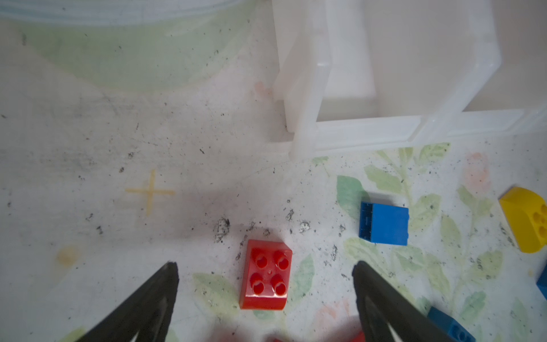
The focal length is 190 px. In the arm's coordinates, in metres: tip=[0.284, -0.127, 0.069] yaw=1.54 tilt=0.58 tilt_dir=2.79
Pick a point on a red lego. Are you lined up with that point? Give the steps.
Red lego: pixel (265, 286)
Where the gripper would land: (256, 247)
Gap right in the image ~ 0.006 m
Gap up in the image ~ -0.025 m
Image right, in the arm's axes = (cos(yaw), sin(yaw)) = (cos(1.54), sin(1.54)) = (0.031, 1.000)
Image up, in the arm's axes = (-sin(yaw), cos(yaw)) = (-1.000, 0.031)
Move = gap right * image right + gap up * image up = 0.006 * (0.031, 1.000) + (-0.025) * (-1.000, 0.031) = (0.025, 0.005) m
Goal = tip + move = (0.284, -0.127) + (0.025, 0.005) = (0.309, -0.122) m
Distance to move = sqrt(0.025**2 + 0.005**2) = 0.025 m
Lined up (within 0.02 m)? 0.025 >= 0.02, so no
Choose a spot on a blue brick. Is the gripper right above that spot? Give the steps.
Blue brick: pixel (384, 220)
Where the gripper would land: (256, 247)
Gap right in the image ~ 0.112 m
Gap up in the image ~ 0.011 m
Image right, in the arm's axes = (cos(yaw), sin(yaw)) = (cos(1.54), sin(1.54)) = (0.031, 1.000)
Image up, in the arm's axes = (-sin(yaw), cos(yaw)) = (-1.000, 0.031)
Move = gap right * image right + gap up * image up = 0.112 * (0.031, 1.000) + 0.011 * (-1.000, 0.031) = (-0.008, 0.112) m
Goal = tip + move = (0.284, -0.127) + (-0.008, 0.112) = (0.276, -0.015) m
Distance to move = sqrt((-0.008)**2 + 0.112**2) = 0.112 m
Lined up (within 0.02 m)? 0.112 >= 0.02, so no
